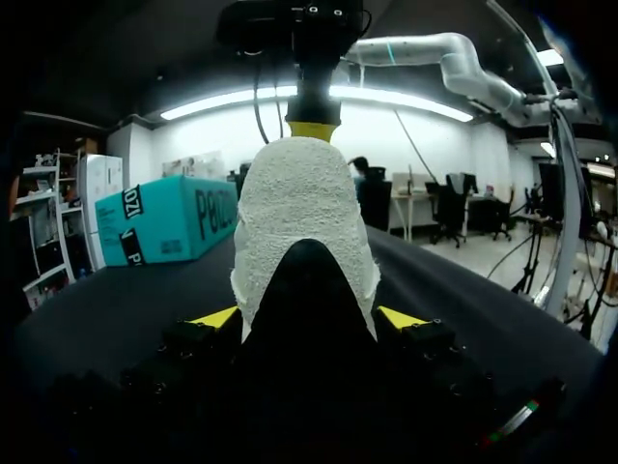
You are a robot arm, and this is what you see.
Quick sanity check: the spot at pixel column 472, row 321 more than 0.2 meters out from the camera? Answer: Nope
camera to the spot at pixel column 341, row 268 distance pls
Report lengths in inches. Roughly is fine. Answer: About 3 inches
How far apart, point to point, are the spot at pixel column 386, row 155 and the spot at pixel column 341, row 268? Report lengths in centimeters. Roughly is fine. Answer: About 364 centimeters
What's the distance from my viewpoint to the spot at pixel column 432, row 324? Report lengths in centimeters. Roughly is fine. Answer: About 7 centimeters
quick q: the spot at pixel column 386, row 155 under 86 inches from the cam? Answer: Nope
